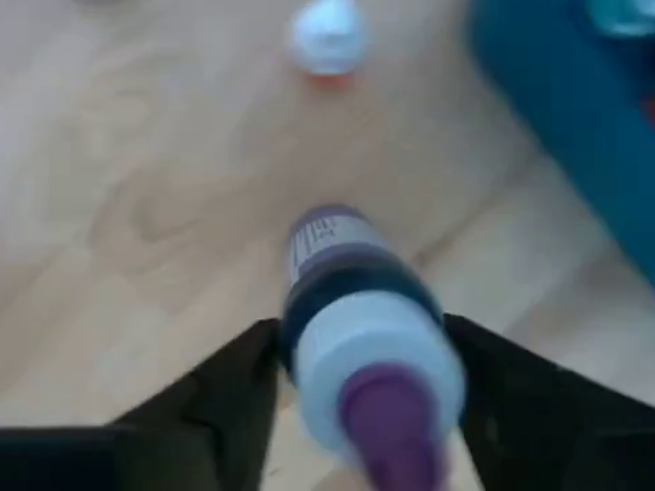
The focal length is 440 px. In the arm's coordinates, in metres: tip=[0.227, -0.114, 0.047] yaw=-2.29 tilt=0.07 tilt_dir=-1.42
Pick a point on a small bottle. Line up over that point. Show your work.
Small bottle: at (355, 321)
Where the gripper would land: (334, 252)
Gap right in the image ≈ -0.005 m (measured parallel to the ground, though from here the point appears right of the landing spot)
Gap up in the image ≈ 0.018 m (measured parallel to the ground, though from here the point appears below the landing spot)
Image right, in the arm's axes = (cos(yaw), sin(yaw)) = (cos(-2.29), sin(-2.29)) = (-0.659, -0.752)
Image up, in the arm's axes = (-sin(yaw), cos(yaw)) = (0.752, -0.659)
Move = gap right × image right + gap up × image up = -0.005 × (-0.659, -0.752) + 0.018 × (0.752, -0.659) = (0.017, -0.008) m
New position = tip + move = (0.227, -0.114) + (0.017, -0.008) = (0.244, -0.122) m
Distance to move = √(0.017² + (-0.008)²) = 0.019 m
Lined up before the move (within 0.02 m)? 0.019 < 0.02, so yes
